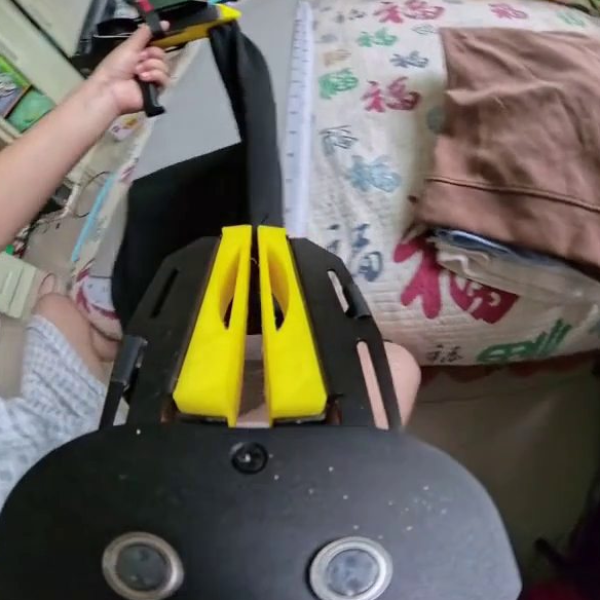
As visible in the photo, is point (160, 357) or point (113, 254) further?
point (113, 254)

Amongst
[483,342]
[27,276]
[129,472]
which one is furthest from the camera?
[27,276]

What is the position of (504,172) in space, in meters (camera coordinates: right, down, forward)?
(0.250, -0.134, 0.279)

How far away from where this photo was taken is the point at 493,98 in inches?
11.10

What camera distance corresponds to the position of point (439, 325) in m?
0.364

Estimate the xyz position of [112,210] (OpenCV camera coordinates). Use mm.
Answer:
(-466, -209, 599)

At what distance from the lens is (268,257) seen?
4.10 inches

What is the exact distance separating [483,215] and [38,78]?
2.774 meters

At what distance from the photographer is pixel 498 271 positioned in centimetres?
31.2

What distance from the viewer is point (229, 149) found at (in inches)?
18.94

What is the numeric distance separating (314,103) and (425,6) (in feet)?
1.719

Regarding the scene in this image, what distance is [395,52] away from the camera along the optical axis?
18.83 inches

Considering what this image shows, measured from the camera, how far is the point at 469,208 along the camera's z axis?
30.7 centimetres

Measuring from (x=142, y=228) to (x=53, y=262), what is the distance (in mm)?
1688

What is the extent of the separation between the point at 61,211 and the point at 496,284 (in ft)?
8.137

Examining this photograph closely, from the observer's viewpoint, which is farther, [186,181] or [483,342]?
[186,181]

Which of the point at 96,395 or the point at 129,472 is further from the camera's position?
the point at 96,395

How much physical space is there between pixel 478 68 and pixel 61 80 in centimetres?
276.2

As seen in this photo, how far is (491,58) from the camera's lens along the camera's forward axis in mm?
291

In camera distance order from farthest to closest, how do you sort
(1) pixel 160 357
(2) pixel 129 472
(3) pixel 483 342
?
1. (3) pixel 483 342
2. (1) pixel 160 357
3. (2) pixel 129 472

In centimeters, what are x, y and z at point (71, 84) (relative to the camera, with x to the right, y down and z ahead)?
(-185.2, -168.1, 142.6)

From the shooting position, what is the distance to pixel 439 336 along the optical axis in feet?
1.233

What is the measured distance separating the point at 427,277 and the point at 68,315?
27.91 inches
